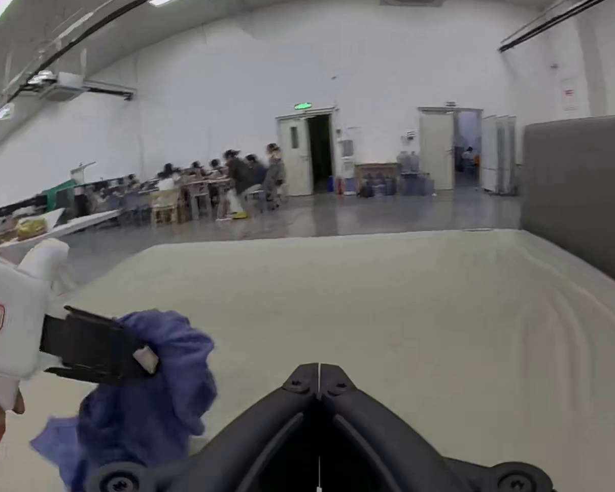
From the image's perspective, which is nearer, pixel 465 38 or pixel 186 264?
pixel 186 264

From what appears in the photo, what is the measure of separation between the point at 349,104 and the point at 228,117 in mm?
3190

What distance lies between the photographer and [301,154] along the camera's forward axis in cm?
713.6

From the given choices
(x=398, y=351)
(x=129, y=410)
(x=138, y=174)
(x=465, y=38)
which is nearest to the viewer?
(x=129, y=410)

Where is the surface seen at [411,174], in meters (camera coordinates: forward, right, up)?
(6.123, 2.334, 1.624)

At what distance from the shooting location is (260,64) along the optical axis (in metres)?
6.53

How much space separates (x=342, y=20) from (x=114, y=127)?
752.2 cm

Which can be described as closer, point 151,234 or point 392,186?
point 151,234

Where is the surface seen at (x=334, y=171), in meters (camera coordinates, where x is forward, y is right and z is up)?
(7.024, 0.669, 1.848)

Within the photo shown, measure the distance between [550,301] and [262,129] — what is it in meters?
7.45

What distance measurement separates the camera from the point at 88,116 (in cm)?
748.4

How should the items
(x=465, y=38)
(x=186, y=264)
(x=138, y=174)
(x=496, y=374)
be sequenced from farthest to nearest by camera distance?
(x=138, y=174), (x=465, y=38), (x=186, y=264), (x=496, y=374)

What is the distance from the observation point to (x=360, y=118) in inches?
261.15

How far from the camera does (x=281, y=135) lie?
7042 mm

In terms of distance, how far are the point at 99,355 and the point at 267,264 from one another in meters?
0.85

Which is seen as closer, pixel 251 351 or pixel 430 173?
pixel 251 351

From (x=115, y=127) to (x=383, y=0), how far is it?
27.884 feet

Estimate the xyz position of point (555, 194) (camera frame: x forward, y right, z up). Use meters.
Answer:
(0.855, 0.980, 0.208)

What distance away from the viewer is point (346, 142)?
6726 mm

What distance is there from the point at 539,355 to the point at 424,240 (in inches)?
30.32

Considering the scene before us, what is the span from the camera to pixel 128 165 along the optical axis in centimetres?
782.8

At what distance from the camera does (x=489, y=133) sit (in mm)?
5589

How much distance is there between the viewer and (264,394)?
427mm
